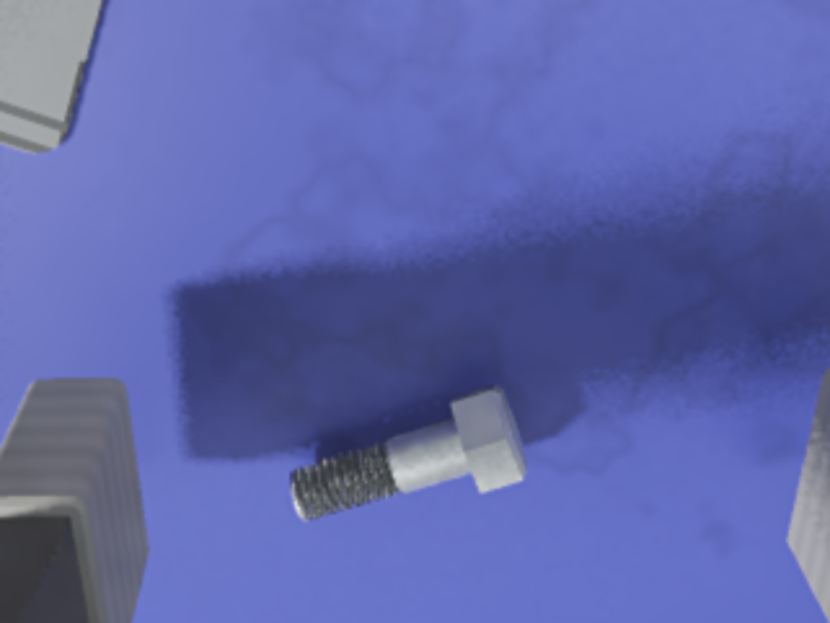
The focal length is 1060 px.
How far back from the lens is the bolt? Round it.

Roughly 11 cm.

